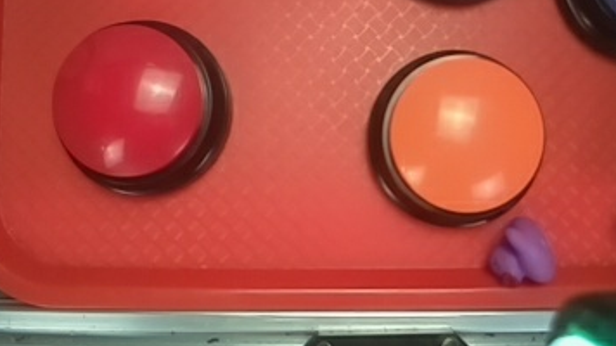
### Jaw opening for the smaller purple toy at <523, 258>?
2.9 cm

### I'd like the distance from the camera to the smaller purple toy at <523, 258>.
28.1 cm

